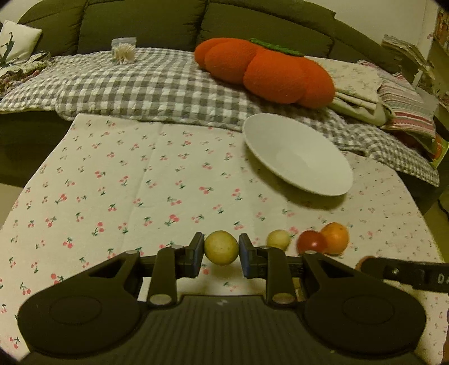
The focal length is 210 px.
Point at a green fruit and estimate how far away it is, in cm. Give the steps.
Pixel: (220, 245)
Edges: (221, 230), (221, 265)
Size in the image = 265 − 230 = 35 px
True size ≈ 2.4 cm
Distance = focal length × true size ÷ size in the image = 210 × 2.4 ÷ 35 = 14.4 cm
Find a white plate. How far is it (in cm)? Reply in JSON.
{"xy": [297, 152], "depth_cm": 37.3}
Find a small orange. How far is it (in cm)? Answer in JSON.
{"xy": [336, 233], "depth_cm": 22.2}
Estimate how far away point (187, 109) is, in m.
0.361
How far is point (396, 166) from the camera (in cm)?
46.5
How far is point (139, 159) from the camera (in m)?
0.287
